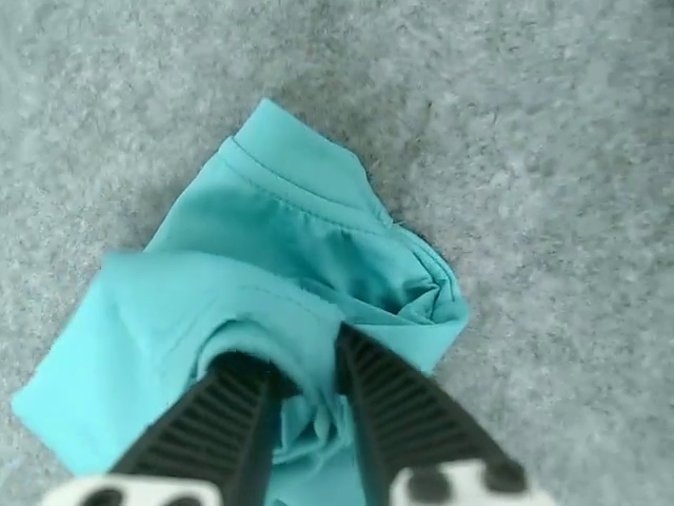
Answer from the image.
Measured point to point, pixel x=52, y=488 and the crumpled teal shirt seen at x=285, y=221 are 16.1 cm apart.
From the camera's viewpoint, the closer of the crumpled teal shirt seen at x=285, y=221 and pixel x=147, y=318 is pixel x=147, y=318.
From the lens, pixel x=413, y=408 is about 9.4 cm away.
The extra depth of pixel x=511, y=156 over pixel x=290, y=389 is 7.0 cm.
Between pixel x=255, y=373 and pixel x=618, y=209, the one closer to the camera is pixel x=255, y=373.
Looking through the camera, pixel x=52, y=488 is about 20.6 cm away.
